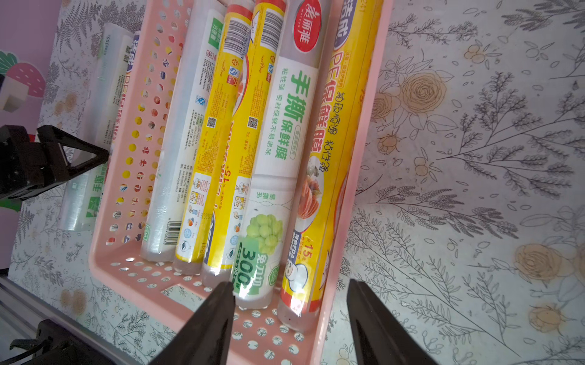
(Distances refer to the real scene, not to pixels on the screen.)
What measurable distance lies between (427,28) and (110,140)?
439 mm

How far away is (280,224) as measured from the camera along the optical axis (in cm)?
20.2

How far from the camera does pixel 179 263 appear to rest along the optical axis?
23.1 cm

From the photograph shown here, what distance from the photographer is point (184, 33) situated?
271 mm

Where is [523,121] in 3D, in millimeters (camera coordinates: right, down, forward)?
(201, -47, 175)

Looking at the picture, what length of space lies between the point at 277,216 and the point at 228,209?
0.182 ft

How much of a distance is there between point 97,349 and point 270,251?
354 millimetres

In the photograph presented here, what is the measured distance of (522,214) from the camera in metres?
0.17

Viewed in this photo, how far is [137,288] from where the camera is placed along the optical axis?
196 mm

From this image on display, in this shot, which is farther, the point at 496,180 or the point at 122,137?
the point at 122,137

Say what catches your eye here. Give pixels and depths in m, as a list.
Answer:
- pale-pink basket [139,126]: 0.243 m

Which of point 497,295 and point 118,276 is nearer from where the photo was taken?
point 497,295

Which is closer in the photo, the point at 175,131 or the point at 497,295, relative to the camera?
the point at 497,295

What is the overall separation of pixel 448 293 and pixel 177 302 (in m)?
0.24

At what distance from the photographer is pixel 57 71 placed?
1.464 ft

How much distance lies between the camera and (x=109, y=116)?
31.5 centimetres

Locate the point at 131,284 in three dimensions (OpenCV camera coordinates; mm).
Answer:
(-154, 95, 200)

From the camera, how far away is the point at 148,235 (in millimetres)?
243
